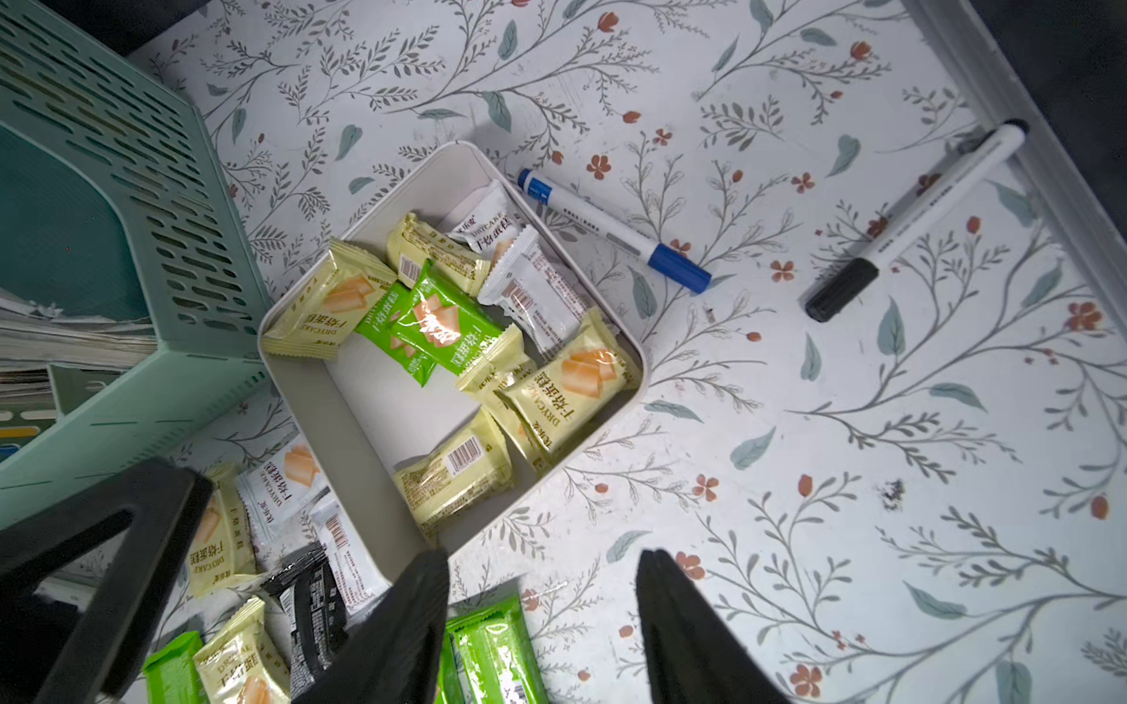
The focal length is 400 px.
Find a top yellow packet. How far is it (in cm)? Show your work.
Pixel: (350, 282)
Edges: (295, 355), (368, 251)
Span in pixels = √((368 - 295)² + (355 - 251)²) = 127 px
Actual span ≈ 8.5 cm
Distance = focal length · actual span / span in pixels = 400 · 8.5 / 127 = 26.8 cm
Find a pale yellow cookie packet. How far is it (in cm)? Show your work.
Pixel: (467, 470)
Edges: (409, 508), (504, 441)
Span in pixels = √((504 - 409)² + (508 - 441)²) = 116 px
Actual span ≈ 7.3 cm
Distance = focal length · actual span / span in pixels = 400 · 7.3 / 116 = 25.2 cm
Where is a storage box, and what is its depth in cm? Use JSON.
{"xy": [373, 421], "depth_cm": 28.7}
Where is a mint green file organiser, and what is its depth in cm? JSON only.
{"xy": [123, 236], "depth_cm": 24.4}
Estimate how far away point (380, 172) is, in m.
0.317
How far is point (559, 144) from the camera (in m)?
0.288
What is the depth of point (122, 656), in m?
0.118
